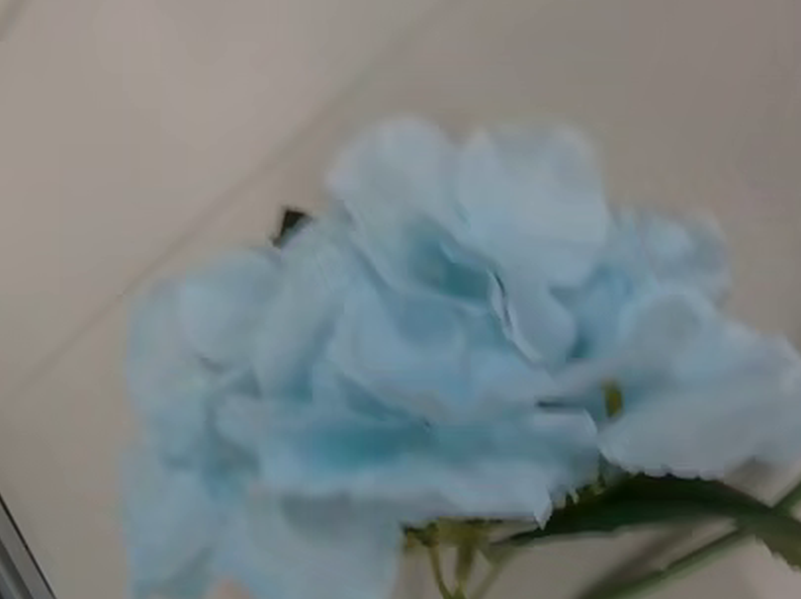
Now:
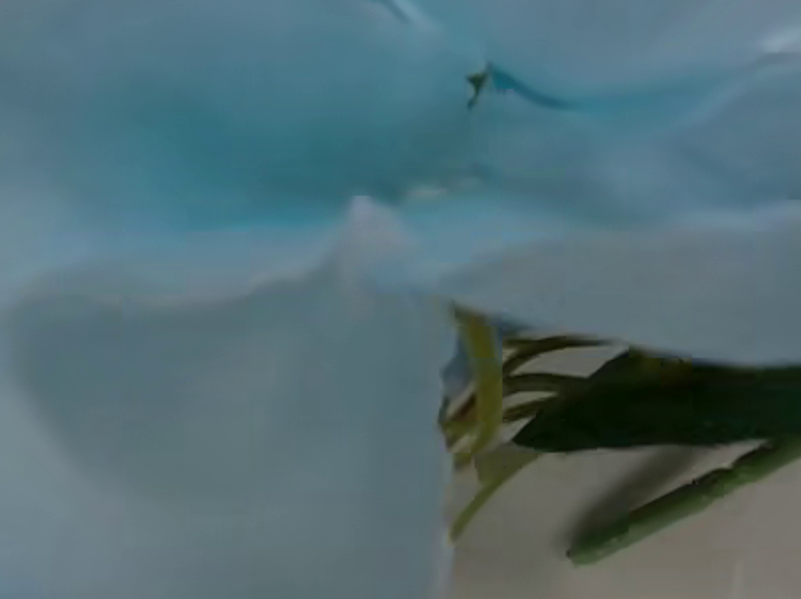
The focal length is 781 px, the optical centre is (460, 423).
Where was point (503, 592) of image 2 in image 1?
out of view
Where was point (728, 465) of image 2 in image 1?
[665, 565]
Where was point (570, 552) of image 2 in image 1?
out of view
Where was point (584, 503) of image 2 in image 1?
[582, 585]
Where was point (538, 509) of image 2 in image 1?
[555, 587]
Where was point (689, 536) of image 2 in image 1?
out of view
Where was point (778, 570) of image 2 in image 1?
out of view
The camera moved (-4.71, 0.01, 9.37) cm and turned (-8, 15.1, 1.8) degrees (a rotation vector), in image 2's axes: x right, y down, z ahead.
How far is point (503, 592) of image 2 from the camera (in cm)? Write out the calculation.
Same point in image 1: out of view, so can't triangulate
Depth ≈ 14.5 cm
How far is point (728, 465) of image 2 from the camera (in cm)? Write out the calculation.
Same point in image 1: (665, 565)
Lens distortion: small
Without the rotation = (665, 565) rotated by (8, -15.1, -1.8) degrees = (455, 448)
Shift in x = 455 - 728 = -273 px
Pixels from centre = 455 - 460 = -5 px
Depth = (focal length × move right - pixels from centre × move ahead) / shift = (781 × (-4.71) - (-5) × 9.37) / (-273) = (-3678.51 - (-46.85)) / (-273) = -3631.66 / (-273) = 13.3 cm
